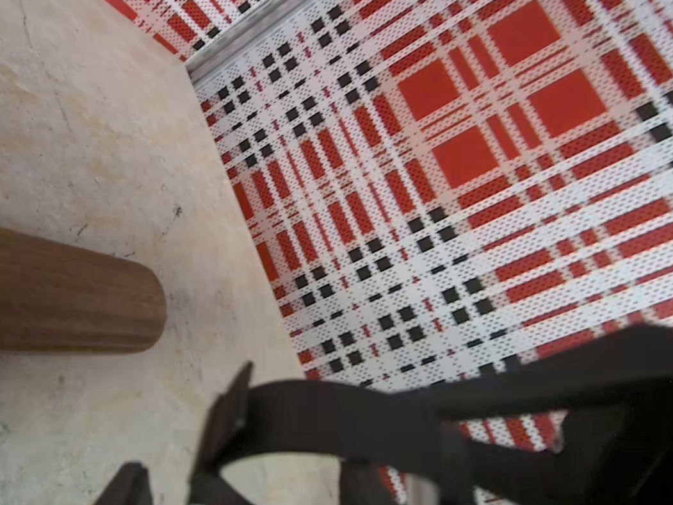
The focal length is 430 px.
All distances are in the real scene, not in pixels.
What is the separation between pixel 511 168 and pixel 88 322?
643 mm

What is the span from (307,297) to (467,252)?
0.254 m

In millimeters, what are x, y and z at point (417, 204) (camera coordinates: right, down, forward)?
(117, -71, 721)

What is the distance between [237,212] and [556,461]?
0.568m

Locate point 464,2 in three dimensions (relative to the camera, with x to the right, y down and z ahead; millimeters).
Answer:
(188, -362, 716)

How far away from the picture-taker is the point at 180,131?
583 mm

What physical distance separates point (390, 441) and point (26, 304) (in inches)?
6.00

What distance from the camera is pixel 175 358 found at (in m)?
0.373

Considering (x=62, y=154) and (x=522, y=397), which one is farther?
(x=62, y=154)

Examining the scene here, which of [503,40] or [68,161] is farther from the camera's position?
[503,40]

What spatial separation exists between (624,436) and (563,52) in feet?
2.233

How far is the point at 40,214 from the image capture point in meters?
0.283

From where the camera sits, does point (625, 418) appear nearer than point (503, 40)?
Yes

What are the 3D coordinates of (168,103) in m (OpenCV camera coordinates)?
(-0.243, -0.202, 0.582)

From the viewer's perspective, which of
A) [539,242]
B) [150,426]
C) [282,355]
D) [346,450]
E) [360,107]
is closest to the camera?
[346,450]

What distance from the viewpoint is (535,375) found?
0.132 meters

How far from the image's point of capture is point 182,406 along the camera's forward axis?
0.357 meters

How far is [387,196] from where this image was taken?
72.9 cm

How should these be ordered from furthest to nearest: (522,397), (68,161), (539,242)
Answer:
(539,242) > (68,161) > (522,397)

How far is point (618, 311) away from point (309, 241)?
429mm

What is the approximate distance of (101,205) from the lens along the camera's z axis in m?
0.355

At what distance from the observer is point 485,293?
2.298 feet

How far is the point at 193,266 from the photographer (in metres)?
0.469
